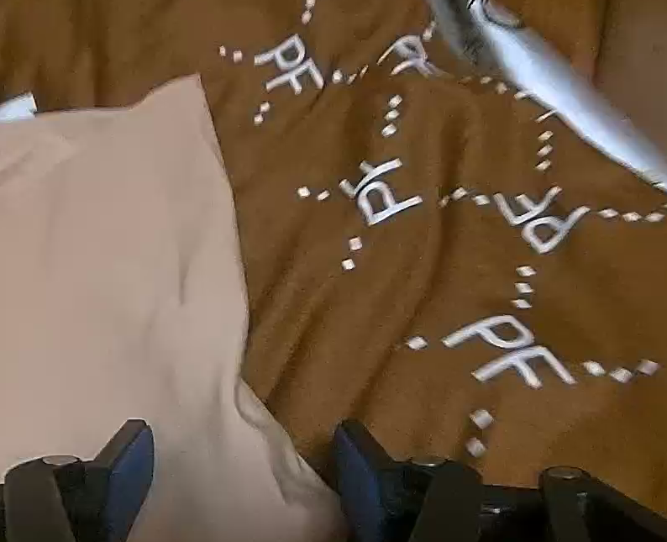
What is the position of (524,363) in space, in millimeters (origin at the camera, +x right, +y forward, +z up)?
(56, 176, -26)

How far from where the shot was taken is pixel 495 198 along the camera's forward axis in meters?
0.238

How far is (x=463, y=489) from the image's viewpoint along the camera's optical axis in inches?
3.44

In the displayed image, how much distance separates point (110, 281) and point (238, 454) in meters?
0.087

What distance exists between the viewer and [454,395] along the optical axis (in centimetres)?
17.2

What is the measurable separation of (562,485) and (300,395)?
114 millimetres

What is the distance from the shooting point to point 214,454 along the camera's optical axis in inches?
6.18

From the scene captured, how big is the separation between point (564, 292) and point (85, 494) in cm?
16.5

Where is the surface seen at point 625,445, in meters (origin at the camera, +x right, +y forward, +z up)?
(0.077, 0.146, -0.044)

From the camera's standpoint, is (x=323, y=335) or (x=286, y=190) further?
(x=286, y=190)

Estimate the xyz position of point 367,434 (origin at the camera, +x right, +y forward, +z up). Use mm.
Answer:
(7, 126, -34)

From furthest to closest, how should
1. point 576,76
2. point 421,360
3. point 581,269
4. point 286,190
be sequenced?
point 576,76
point 286,190
point 581,269
point 421,360

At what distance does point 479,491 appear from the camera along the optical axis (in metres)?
0.087

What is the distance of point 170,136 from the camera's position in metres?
0.254

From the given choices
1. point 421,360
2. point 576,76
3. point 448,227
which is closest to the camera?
point 421,360

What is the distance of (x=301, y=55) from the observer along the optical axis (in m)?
0.297

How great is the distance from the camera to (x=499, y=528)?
87 millimetres

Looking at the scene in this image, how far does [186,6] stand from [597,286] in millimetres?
252

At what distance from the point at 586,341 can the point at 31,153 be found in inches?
9.93

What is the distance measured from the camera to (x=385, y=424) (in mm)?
173

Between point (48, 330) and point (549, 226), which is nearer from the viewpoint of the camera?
point (48, 330)

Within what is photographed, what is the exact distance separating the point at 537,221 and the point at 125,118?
18.1 cm

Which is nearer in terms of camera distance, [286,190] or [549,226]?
[549,226]
